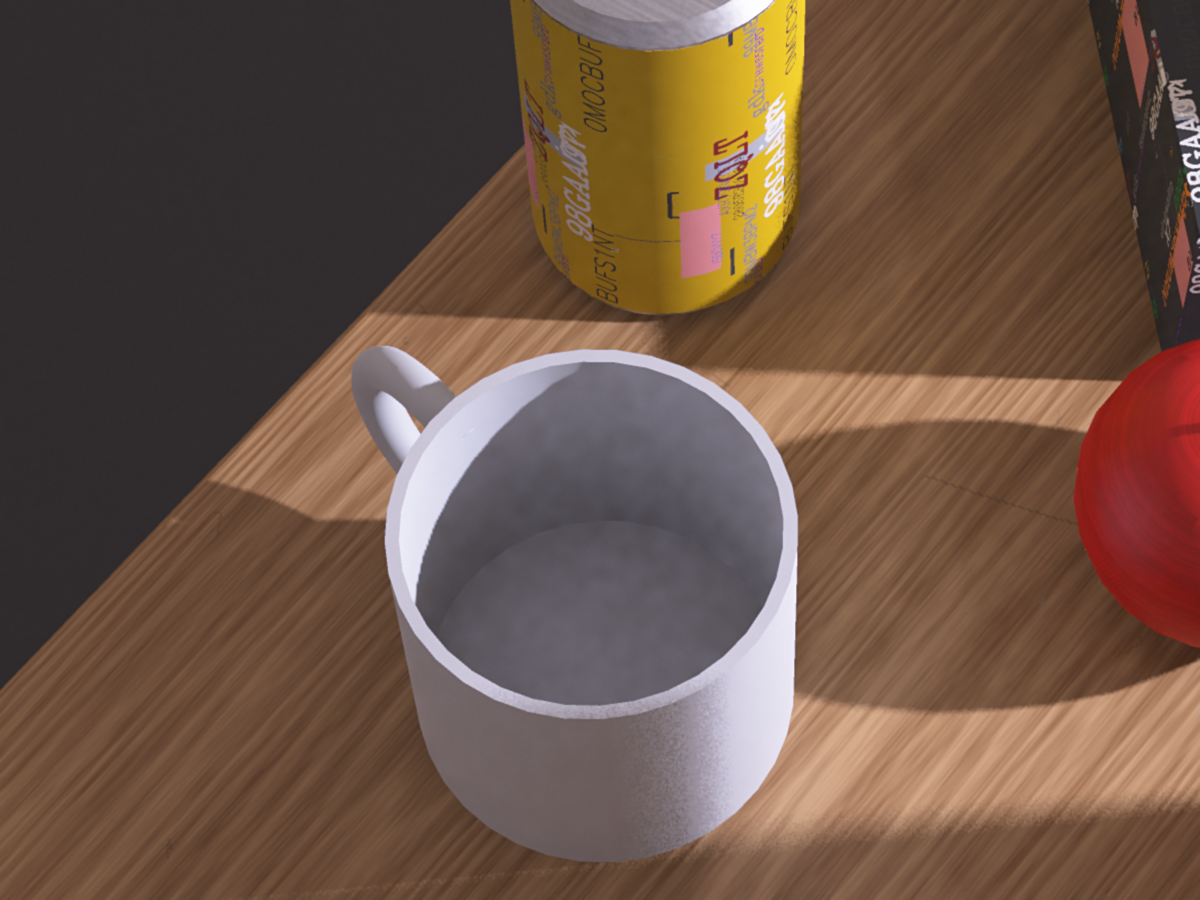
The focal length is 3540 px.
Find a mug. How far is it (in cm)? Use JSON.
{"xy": [589, 593], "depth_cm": 82.3}
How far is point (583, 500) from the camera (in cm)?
82.2
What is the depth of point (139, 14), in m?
1.74
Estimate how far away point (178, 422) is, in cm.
163.3
